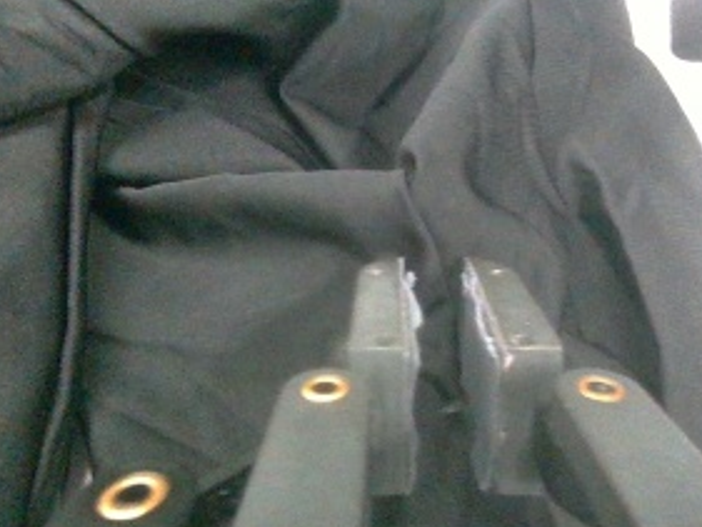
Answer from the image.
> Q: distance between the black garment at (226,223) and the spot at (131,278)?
~1.8cm
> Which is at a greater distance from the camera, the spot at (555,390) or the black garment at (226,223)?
the black garment at (226,223)
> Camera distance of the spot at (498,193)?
~11.7cm
